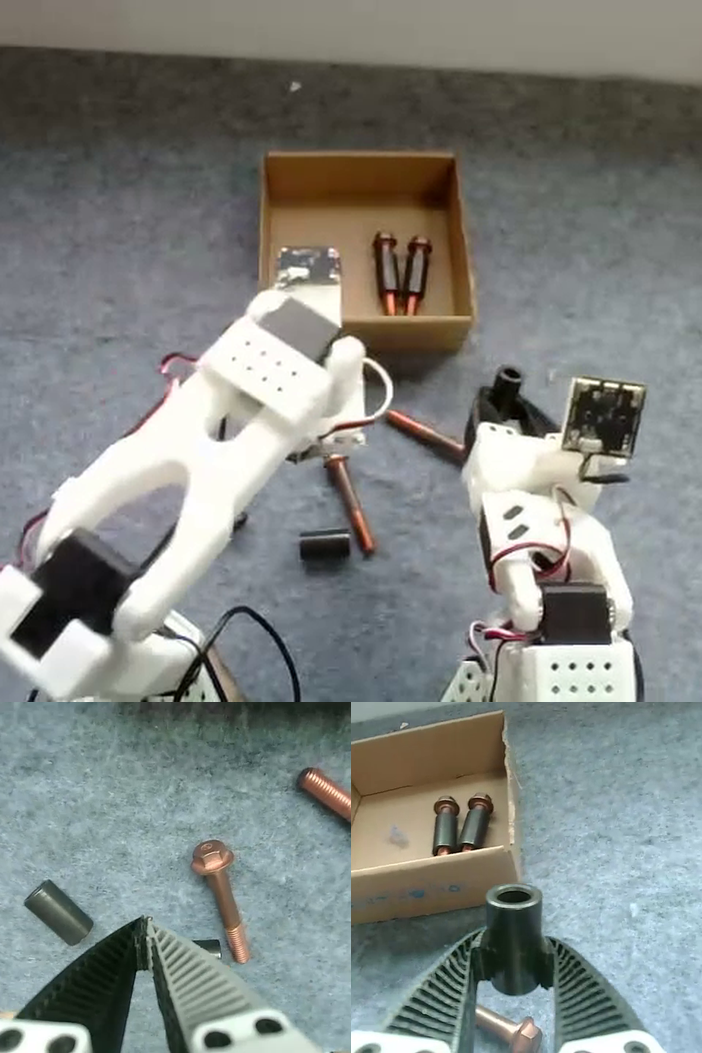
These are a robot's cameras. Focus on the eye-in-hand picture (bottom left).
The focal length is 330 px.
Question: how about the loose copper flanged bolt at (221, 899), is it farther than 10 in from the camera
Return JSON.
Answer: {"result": false}

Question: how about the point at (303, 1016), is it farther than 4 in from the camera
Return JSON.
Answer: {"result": true}

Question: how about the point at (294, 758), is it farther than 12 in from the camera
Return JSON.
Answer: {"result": false}

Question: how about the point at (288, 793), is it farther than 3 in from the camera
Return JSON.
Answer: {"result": true}

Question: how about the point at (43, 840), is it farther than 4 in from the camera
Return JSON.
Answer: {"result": true}

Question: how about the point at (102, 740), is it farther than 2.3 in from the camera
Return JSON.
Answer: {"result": true}

